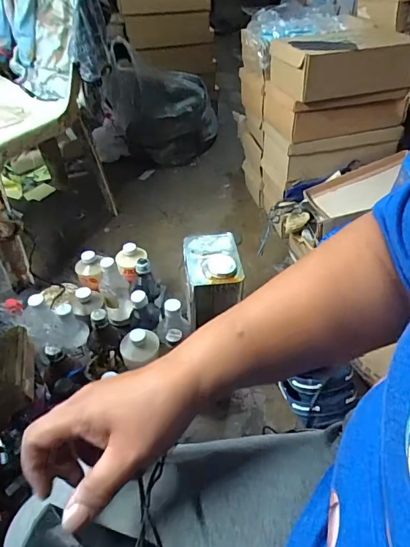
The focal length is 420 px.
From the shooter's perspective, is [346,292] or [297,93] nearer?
[346,292]

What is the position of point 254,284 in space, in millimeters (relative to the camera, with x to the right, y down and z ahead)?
(131, 29, 1102)

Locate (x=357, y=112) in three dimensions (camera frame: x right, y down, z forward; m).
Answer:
(0.376, -0.395, 1.015)

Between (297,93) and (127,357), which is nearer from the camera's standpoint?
(127,357)

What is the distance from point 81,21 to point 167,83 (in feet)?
2.260

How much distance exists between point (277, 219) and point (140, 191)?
540 mm

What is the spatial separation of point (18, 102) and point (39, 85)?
3.02 inches

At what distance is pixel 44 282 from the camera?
1107 millimetres

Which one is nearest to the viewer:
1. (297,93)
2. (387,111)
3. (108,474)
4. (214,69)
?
(108,474)

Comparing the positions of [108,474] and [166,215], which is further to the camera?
[166,215]

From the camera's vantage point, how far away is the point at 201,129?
1.553 meters

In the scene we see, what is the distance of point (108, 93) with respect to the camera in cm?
157.2

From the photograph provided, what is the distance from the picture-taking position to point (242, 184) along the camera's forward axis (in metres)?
1.409

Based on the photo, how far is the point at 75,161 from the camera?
5.005 ft

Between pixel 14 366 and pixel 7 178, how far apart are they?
1.151m

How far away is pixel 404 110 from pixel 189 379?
102.6cm

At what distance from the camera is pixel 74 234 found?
1.277 m

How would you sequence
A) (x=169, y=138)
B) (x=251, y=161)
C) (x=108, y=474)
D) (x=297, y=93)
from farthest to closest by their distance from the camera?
(x=169, y=138) → (x=251, y=161) → (x=297, y=93) → (x=108, y=474)

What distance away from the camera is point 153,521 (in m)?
0.305

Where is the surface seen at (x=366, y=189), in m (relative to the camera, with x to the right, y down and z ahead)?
(0.425, -0.222, 1.089)

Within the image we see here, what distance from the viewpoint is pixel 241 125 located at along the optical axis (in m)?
1.422

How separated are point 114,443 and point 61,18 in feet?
3.479

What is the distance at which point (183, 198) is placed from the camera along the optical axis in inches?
56.17
